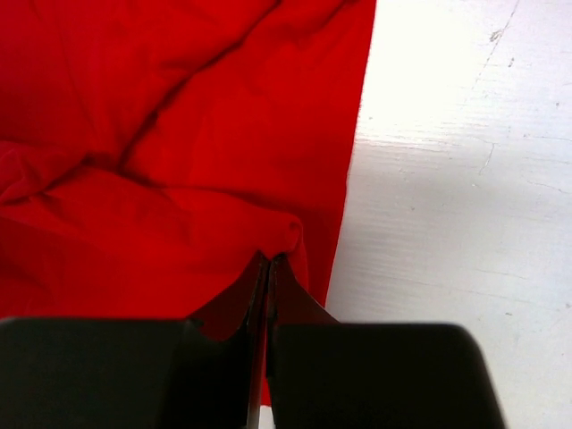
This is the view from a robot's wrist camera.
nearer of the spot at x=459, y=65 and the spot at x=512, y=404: the spot at x=459, y=65
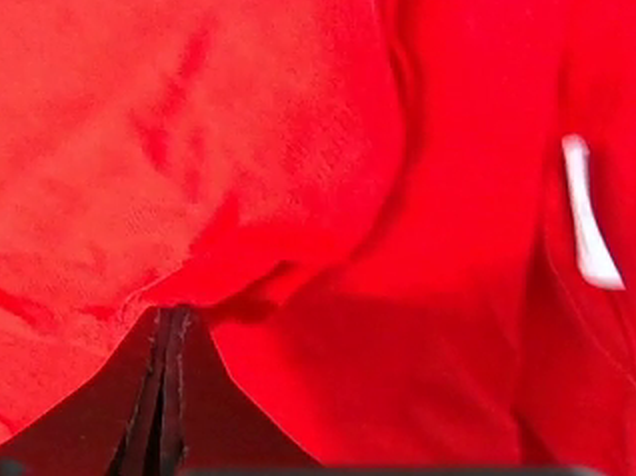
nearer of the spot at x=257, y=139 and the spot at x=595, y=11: the spot at x=595, y=11
